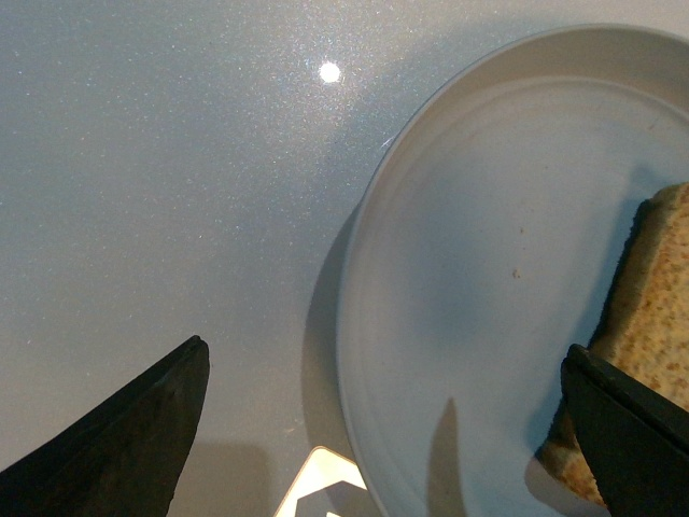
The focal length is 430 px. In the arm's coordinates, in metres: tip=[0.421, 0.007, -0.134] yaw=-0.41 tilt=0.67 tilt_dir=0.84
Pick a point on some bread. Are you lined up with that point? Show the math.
Bread: pixel (642, 333)
Where the gripper would land if lowered straight down: (343, 343)
Gap right in the image ≈ 0.095 m
Gap up in the image ≈ 0.005 m
Image right, in the arm's axes = (cos(yaw), sin(yaw)) = (cos(-0.41), sin(-0.41)) = (0.917, -0.399)
Image up, in the arm's axes = (-sin(yaw), cos(yaw)) = (0.399, 0.917)
Move = gap right * image right + gap up * image up = 0.095 * (0.917, -0.399) + 0.005 * (0.399, 0.917) = (0.089, -0.033) m
Goal = tip + move = (0.421, 0.007) + (0.089, -0.033) = (0.510, -0.026) m
Length of the move = sqrt(0.089^2 + (-0.033)^2) = 0.095 m
Lined up (within 0.02 m)? 0.095 >= 0.02, so no
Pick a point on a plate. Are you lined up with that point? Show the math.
Plate: pixel (501, 201)
Where the gripper would land if lowered straight down: (343, 343)
Gap right in the image ≈ 0.057 m
Gap up in the image ≈ 0.050 m
Image right, in the arm's axes = (cos(yaw), sin(yaw)) = (cos(-0.41), sin(-0.41)) = (0.917, -0.399)
Image up, in the arm's axes = (-sin(yaw), cos(yaw)) = (0.399, 0.917)
Move = gap right * image right + gap up * image up = 0.057 * (0.917, -0.399) + 0.050 * (0.399, 0.917) = (0.072, 0.023) m
Goal = tip + move = (0.421, 0.007) + (0.072, 0.023) = (0.493, 0.030) m
Length of the move = sqrt(0.072^2 + 0.023^2) = 0.076 m
Lined up (within 0.02 m)? 0.076 >= 0.02, so no
